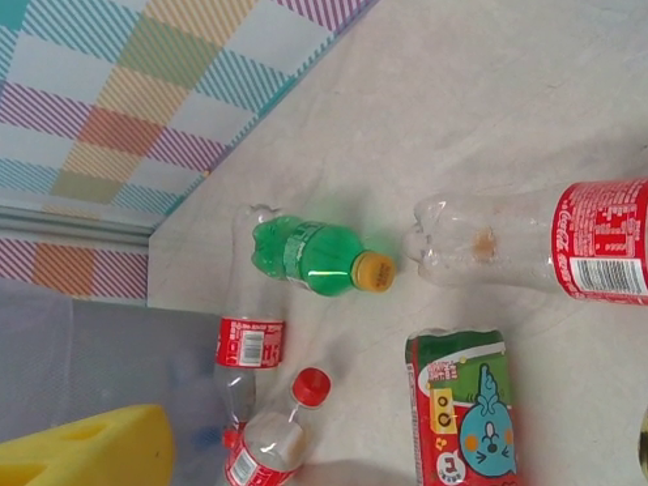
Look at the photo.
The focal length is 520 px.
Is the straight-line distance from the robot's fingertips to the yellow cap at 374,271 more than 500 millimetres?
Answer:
No.
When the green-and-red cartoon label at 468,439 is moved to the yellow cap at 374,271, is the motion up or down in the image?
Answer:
Up.
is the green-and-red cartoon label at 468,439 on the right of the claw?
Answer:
Yes.
